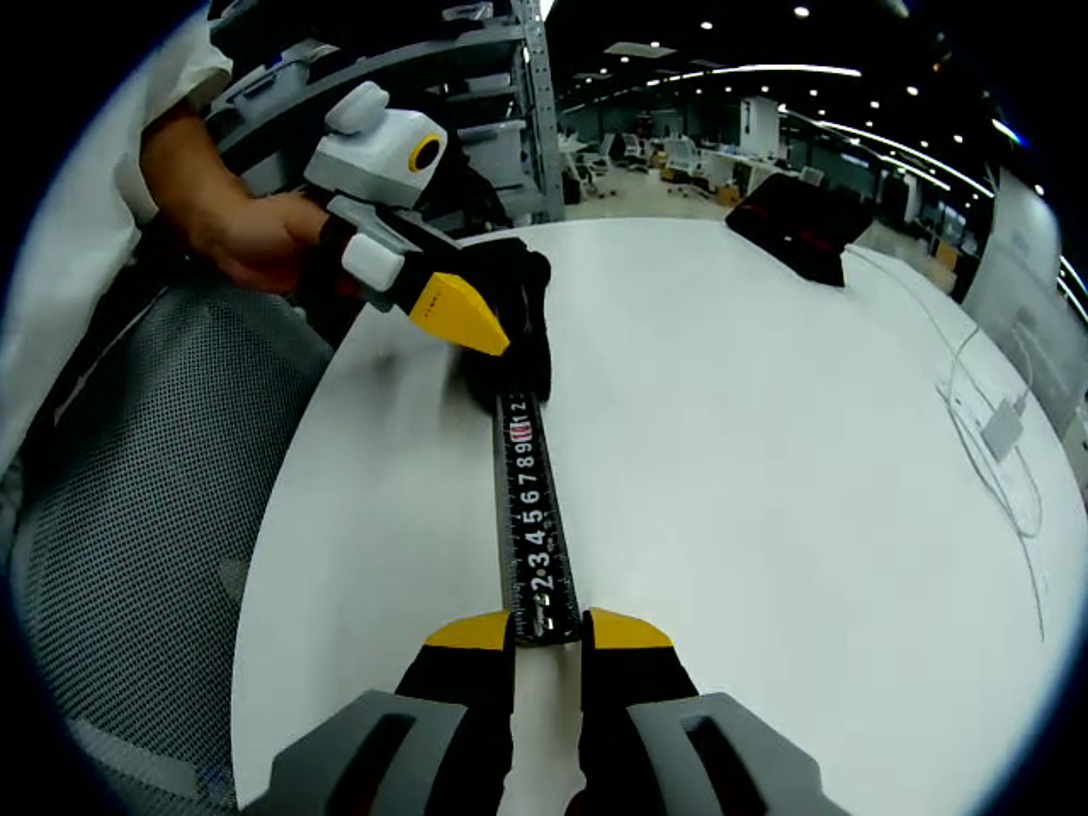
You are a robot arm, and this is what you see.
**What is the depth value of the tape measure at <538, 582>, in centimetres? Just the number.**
11.9

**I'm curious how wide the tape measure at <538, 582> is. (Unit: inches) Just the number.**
0.9

